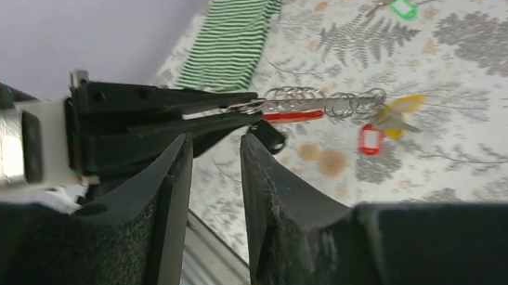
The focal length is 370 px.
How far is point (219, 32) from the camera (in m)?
0.781
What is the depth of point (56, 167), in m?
0.222
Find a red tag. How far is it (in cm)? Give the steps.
Pixel: (371, 136)
Edges: (371, 124), (371, 155)
Apparent size = 155 − 124 = 31 px
Real size ≈ 4.2 cm
Depth = focal length × real size ÷ apparent size = 370 × 4.2 ÷ 31 = 50.1 cm
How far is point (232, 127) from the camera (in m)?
0.274
